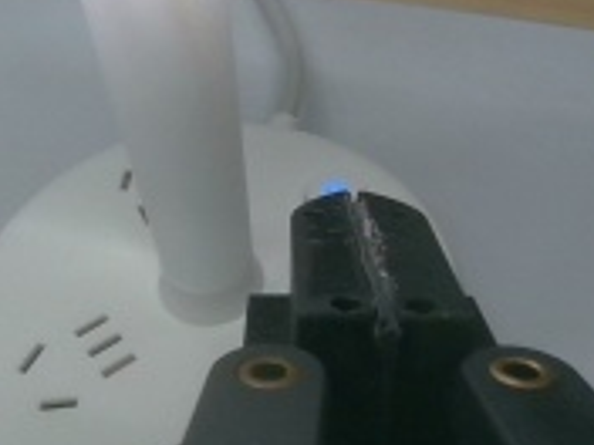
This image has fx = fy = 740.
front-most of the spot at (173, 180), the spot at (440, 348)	spot at (440, 348)
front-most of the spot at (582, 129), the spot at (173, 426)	spot at (173, 426)
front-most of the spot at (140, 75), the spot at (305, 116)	spot at (140, 75)
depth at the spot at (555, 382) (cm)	7
